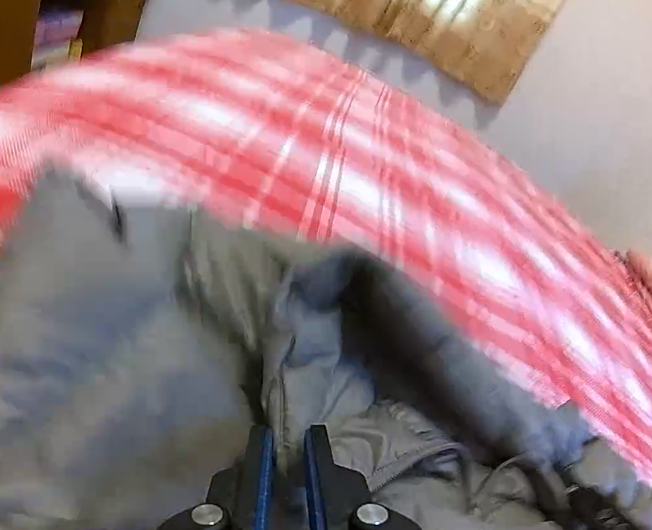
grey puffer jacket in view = yes
